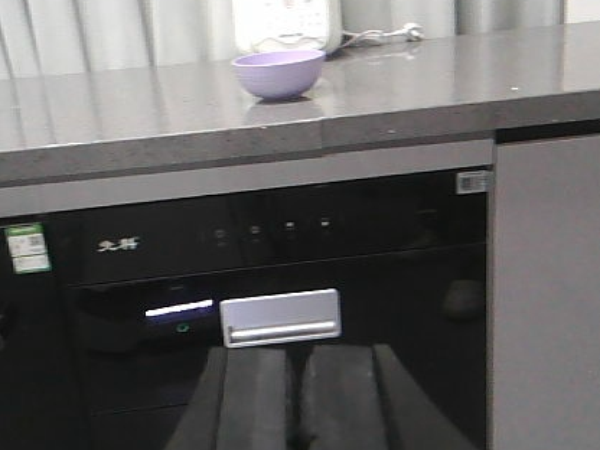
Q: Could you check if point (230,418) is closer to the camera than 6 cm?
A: No
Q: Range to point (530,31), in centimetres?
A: 145.2 cm
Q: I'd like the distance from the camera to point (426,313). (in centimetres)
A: 103.0 cm
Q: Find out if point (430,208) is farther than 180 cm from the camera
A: No
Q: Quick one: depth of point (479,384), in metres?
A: 1.078 m
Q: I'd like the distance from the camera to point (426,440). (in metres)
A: 0.085 m
